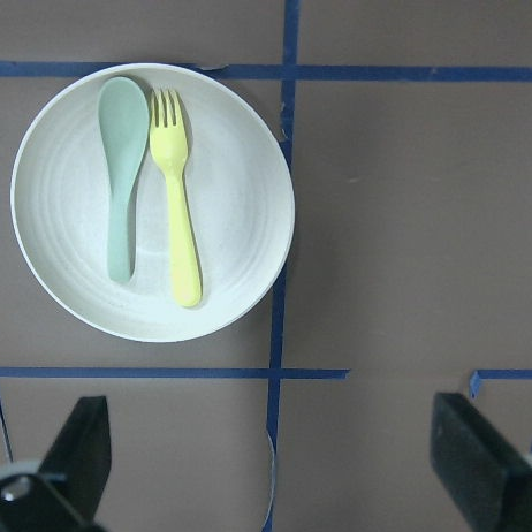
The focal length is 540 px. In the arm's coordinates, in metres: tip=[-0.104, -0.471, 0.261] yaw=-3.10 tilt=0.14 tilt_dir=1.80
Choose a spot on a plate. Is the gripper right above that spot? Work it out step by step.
Plate: pixel (237, 175)
Spot straight below the gripper: (244, 211)
Offset right in the image ≈ -0.004 m
Offset up in the image ≈ 0.027 m
Image right, in the arm's axes = (cos(yaw), sin(yaw)) = (cos(-3.10), sin(-3.10)) = (-0.999, -0.042)
Image up, in the arm's axes = (-sin(yaw), cos(yaw)) = (0.042, -0.999)
Move = offset right × image right + offset up × image up = -0.004 × (-0.999, -0.042) + 0.027 × (0.042, -0.999) = (0.005, -0.027) m
New position = tip + move = (-0.104, -0.471) + (0.005, -0.027) = (-0.099, -0.498) m
Distance to move = √(0.005² + (-0.027)²) = 0.027 m
Lined up (within 0.02 m)? 0.027 ≥ 0.02, so no
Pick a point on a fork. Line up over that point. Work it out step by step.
Fork: pixel (168, 143)
Spot straight below the gripper: (244, 211)
Offset right in the image ≈ -0.051 m
Offset up in the image ≈ 0.052 m
Image right, in the arm's axes = (cos(yaw), sin(yaw)) = (cos(-3.10), sin(-3.10)) = (-0.999, -0.042)
Image up, in the arm's axes = (-sin(yaw), cos(yaw)) = (0.042, -0.999)
Move = offset right × image right + offset up × image up = -0.051 × (-0.999, -0.042) + 0.052 × (0.042, -0.999) = (0.053, -0.050) m
New position = tip + move = (-0.104, -0.471) + (0.053, -0.050) = (-0.051, -0.521) m
Distance to move = √(0.053² + (-0.050)²) = 0.073 m
Lined up already (within 0.02 m)? 0.073 ≥ 0.02, so no
